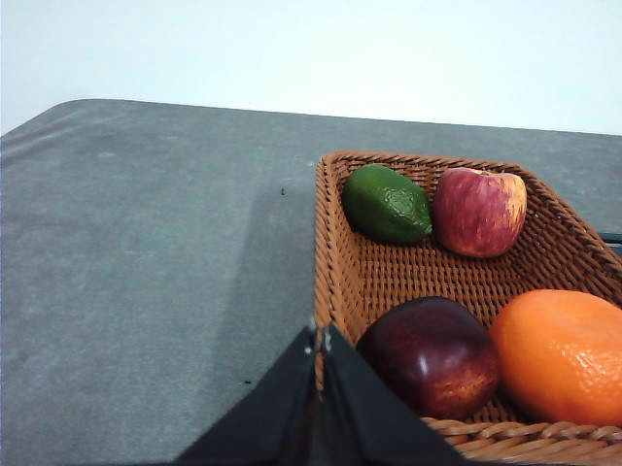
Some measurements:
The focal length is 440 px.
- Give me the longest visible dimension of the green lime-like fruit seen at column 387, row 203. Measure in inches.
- 3.2 inches
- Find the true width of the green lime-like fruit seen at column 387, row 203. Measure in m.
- 0.058 metres
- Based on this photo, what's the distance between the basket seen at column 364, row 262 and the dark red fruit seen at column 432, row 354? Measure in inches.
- 6.1 inches
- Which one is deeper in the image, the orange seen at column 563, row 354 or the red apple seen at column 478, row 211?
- The red apple
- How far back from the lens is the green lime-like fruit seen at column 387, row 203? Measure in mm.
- 349 millimetres
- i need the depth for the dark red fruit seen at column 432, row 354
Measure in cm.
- 19.9 centimetres
